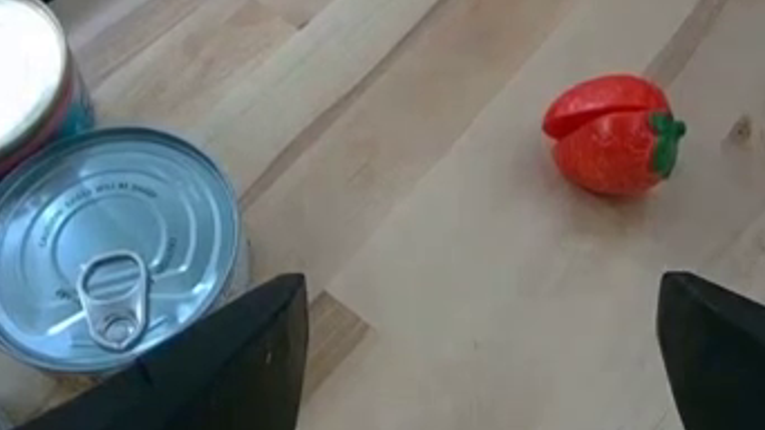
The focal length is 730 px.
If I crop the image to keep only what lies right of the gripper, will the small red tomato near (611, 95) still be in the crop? yes
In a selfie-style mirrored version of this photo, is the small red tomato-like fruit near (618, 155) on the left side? yes
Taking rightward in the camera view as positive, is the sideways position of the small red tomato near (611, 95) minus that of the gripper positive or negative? positive
